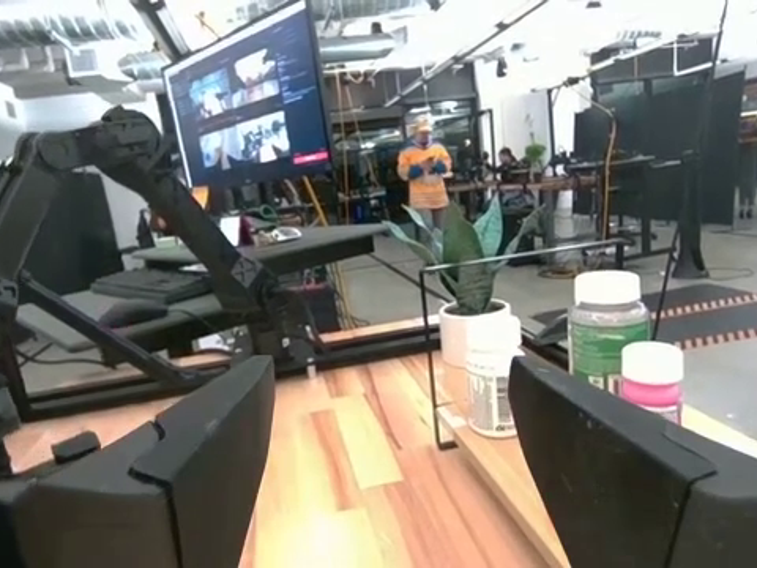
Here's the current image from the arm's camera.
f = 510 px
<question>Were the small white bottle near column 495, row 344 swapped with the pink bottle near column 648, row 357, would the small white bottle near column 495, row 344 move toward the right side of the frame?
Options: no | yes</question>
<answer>yes</answer>
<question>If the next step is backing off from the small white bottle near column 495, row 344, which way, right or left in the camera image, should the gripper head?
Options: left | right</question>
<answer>left</answer>
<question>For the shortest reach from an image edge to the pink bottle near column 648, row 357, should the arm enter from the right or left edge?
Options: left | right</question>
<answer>right</answer>
